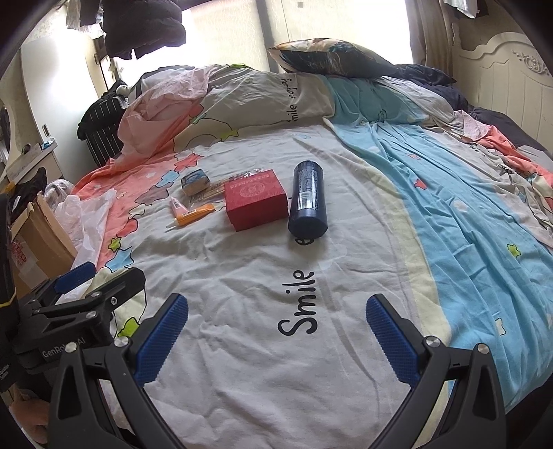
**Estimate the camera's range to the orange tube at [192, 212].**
Close to 28.4 centimeters.

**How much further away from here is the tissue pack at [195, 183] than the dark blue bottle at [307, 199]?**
8.7 centimeters more distance.

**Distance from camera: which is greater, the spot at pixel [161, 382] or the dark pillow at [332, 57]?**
The dark pillow at [332, 57].

